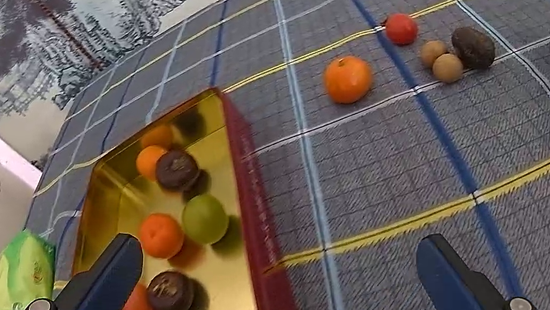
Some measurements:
How wide does the green fruit seen at (x=205, y=218) measure? Reply in plain English. Measured across, the green fruit seen at (x=205, y=218) comes to 1.5 inches.
Distance between the green fruit seen at (x=205, y=218) and the dark brown fruit seen at (x=475, y=47) please
Reply in plain English. The real-world distance between the green fruit seen at (x=205, y=218) and the dark brown fruit seen at (x=475, y=47) is approximately 9.7 inches.
